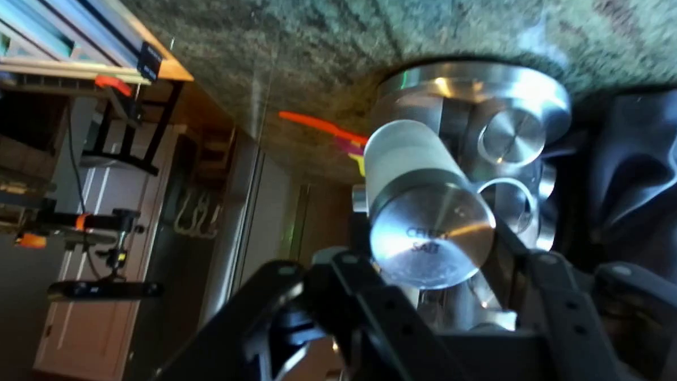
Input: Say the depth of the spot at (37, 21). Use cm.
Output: 41.2 centimeters
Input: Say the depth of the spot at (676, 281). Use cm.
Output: 39.9 centimeters
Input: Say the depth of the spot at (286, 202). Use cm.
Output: 95.8 centimeters
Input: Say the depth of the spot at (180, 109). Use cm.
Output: 355.8 centimeters
